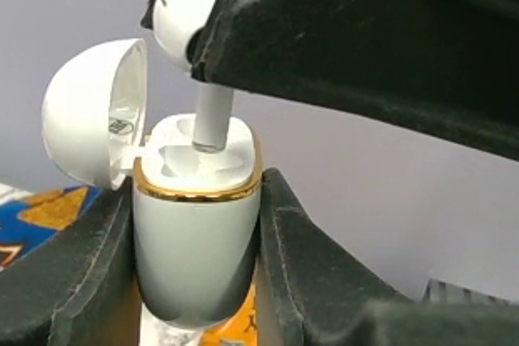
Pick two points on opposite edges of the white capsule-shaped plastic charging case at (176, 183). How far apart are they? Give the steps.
Actual span ≈ 5.1 cm
Endpoints: (90, 49), (246, 292)
Span in the image = √((246 − 90)² + (292 − 49)²) = 289 px
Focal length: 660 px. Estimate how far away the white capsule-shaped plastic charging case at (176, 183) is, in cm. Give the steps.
Distance = focal length × actual span / span in the image = 660 × 5.1 / 289 = 11.6 cm
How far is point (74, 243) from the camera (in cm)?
9.9
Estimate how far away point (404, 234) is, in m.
0.758
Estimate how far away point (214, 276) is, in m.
0.112
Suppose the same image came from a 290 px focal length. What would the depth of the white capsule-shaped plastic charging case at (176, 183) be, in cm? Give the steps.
Distance = focal length × actual span / span in the image = 290 × 5.1 / 289 = 5.1 cm
